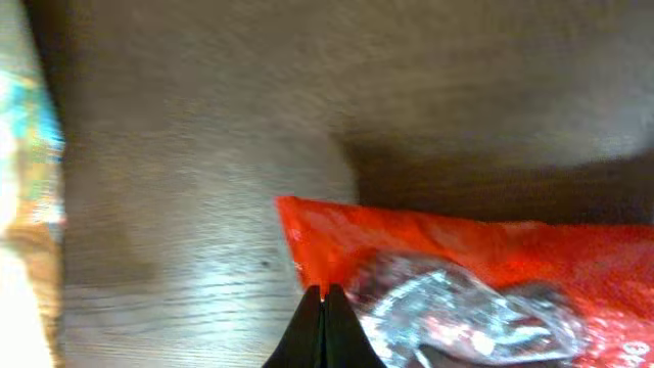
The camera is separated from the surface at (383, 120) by 11 cm.
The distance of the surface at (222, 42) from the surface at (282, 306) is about 11 cm.
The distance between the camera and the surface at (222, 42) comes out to 11 cm.
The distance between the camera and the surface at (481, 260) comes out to 11 cm.
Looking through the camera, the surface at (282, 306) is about 15 cm away.
